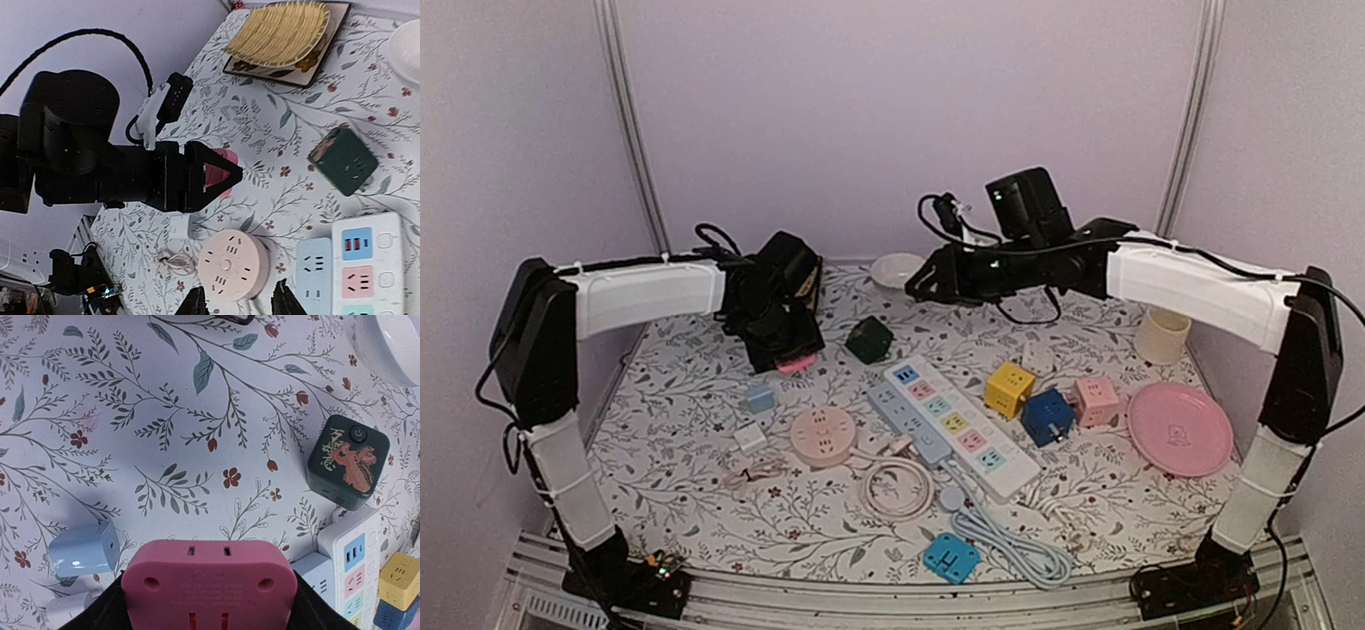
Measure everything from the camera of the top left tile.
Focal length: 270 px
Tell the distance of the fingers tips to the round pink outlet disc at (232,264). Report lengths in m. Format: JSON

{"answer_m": 0.260}

